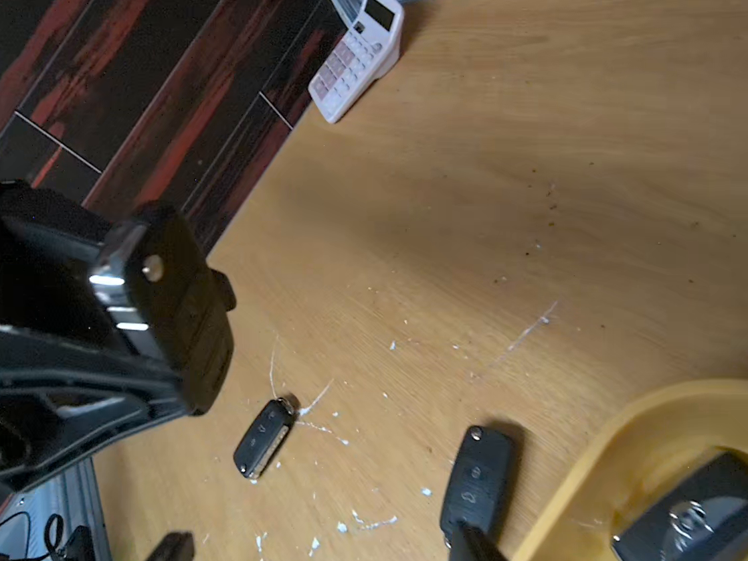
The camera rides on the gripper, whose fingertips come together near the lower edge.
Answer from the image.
Are my fingertips within 38 cm of the car key seen at (474, 503)? Reply YES or NO.
YES.
